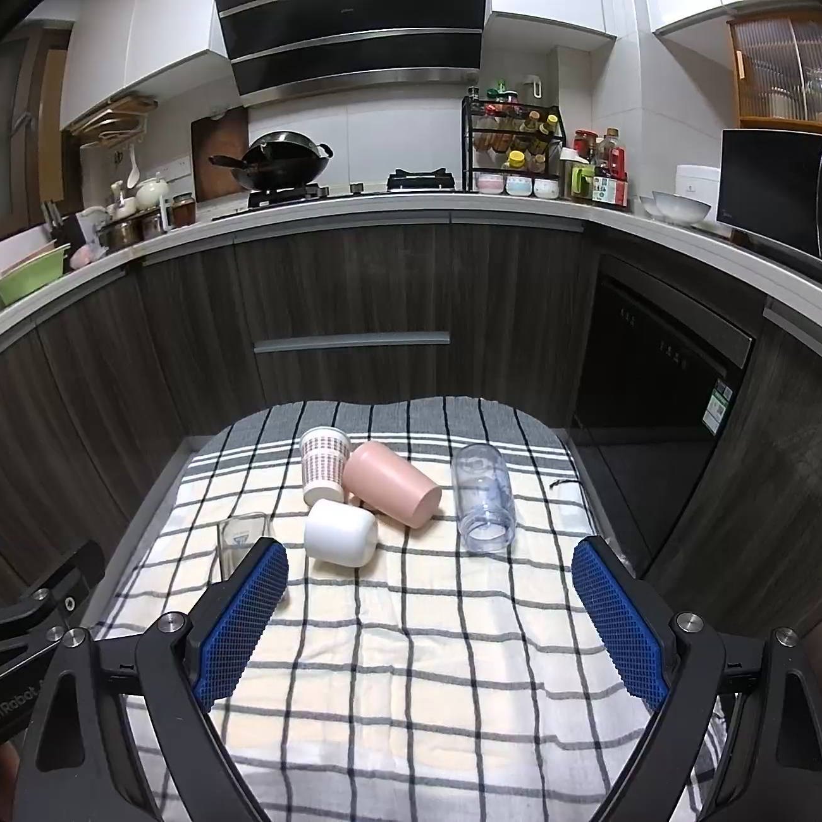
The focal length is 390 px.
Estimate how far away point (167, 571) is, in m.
0.38
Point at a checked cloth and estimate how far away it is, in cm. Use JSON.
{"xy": [442, 683], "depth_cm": 30.0}
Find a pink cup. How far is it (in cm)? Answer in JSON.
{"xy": [376, 475], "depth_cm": 44.8}
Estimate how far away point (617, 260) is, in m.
0.79
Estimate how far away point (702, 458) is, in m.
0.55
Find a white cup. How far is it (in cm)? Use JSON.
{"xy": [341, 535], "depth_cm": 38.0}
